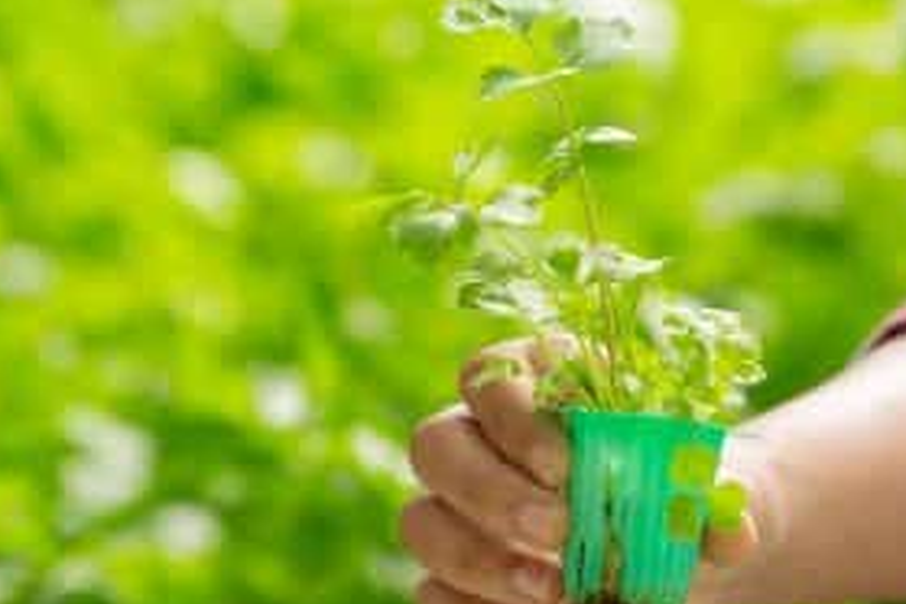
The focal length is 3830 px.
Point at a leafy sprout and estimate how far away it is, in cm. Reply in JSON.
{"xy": [560, 261], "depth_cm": 106.5}
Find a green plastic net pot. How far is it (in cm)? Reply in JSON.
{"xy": [638, 504], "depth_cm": 105.7}
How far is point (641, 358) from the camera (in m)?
1.066
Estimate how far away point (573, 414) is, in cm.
105.7
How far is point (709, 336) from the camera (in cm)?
105.8
